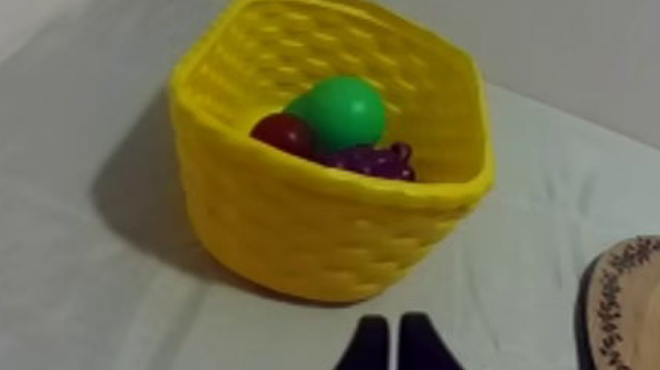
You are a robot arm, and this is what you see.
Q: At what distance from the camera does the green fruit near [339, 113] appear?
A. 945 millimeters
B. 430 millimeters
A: B
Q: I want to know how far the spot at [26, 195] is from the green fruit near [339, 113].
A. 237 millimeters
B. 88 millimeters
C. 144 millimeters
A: A
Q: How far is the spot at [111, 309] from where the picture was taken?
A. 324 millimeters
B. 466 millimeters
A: A
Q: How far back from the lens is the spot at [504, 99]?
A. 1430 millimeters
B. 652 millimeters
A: B
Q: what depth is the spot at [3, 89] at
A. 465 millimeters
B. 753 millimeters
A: A
